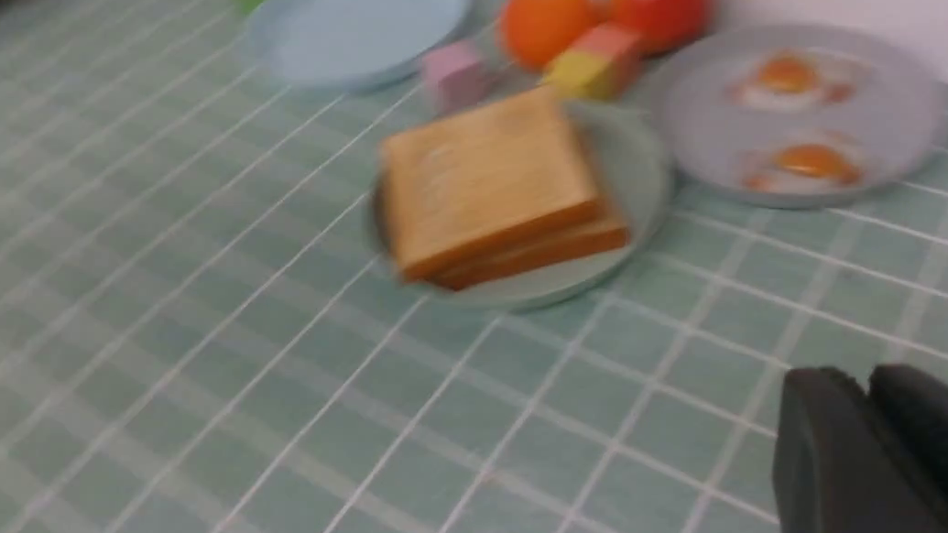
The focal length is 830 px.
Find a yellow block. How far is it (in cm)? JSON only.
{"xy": [580, 74], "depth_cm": 56.7}
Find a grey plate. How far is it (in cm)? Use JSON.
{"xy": [893, 115], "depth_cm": 54.3}
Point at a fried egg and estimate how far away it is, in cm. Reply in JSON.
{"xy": [800, 81], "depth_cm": 56.9}
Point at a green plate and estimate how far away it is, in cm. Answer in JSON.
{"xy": [625, 143], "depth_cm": 54.1}
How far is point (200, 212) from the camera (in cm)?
58.6
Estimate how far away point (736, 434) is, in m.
0.40
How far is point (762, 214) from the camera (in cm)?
50.4
